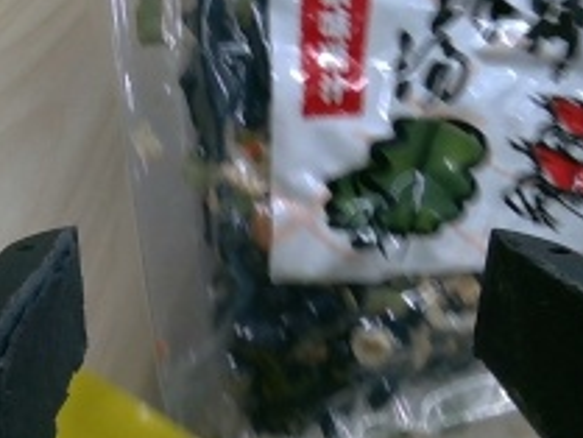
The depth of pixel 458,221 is 5.6in.
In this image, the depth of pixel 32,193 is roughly 6.5in.
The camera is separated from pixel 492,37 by 5.3in.
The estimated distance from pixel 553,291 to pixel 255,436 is 3.3in.
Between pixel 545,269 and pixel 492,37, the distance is 2.6in.
